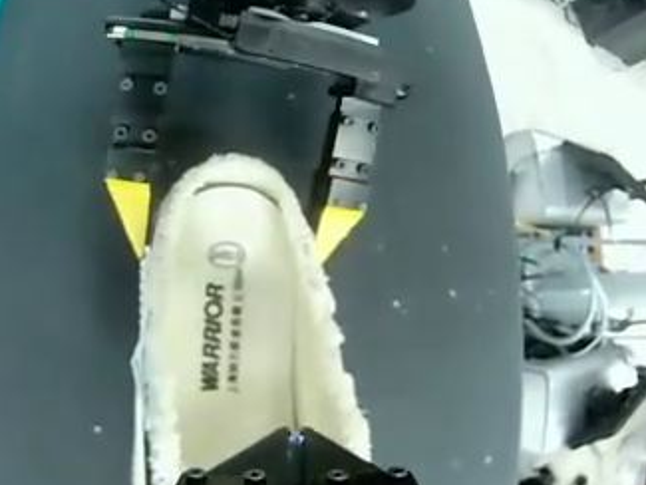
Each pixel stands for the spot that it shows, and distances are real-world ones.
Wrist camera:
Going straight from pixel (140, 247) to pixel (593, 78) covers 219.1 cm.
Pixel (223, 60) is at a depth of 23.7 cm.
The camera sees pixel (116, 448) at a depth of 18.5 cm.
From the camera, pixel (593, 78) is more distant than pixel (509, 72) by 26.4 cm.
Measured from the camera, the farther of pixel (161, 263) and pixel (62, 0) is pixel (62, 0).
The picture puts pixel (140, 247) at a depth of 16.8 cm.
